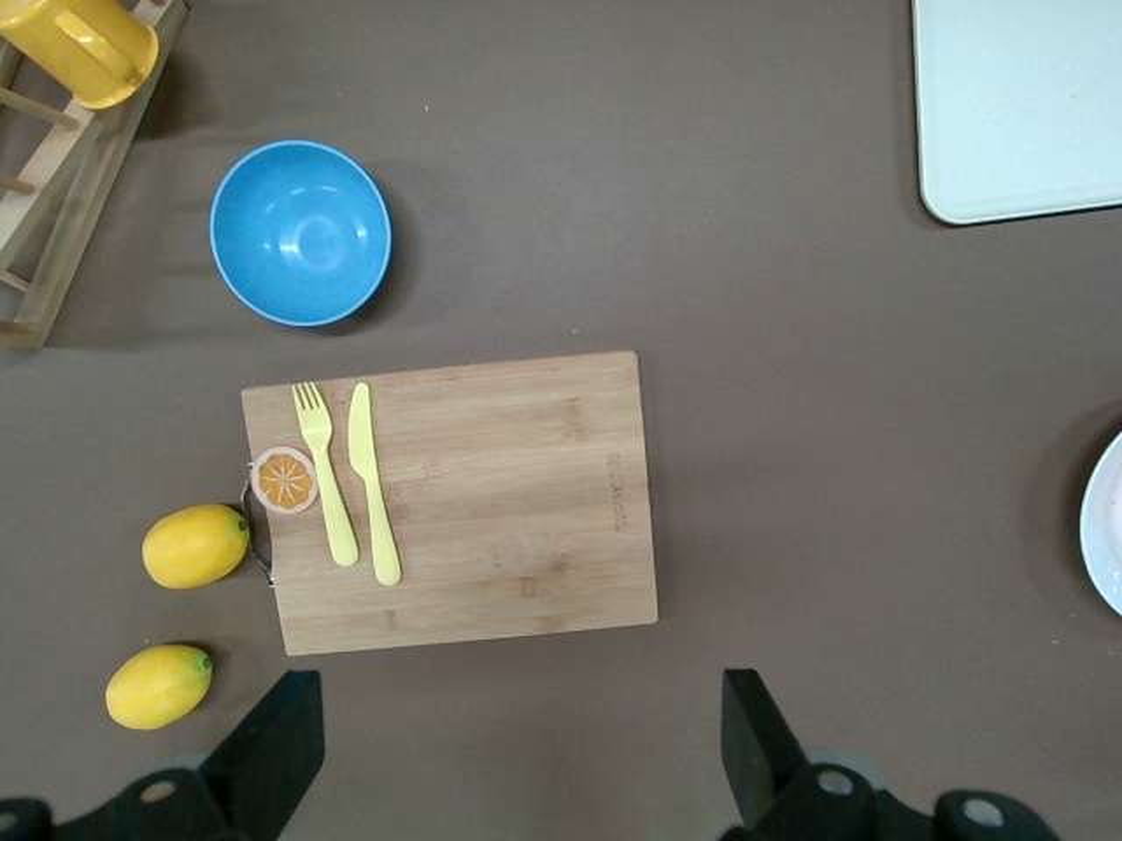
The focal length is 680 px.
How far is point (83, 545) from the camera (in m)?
0.592
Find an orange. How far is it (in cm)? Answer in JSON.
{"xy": [283, 477], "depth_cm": 56.9}
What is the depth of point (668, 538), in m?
0.595
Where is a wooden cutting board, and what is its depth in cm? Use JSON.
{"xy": [512, 463], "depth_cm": 57.2}
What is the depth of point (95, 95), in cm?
46.9
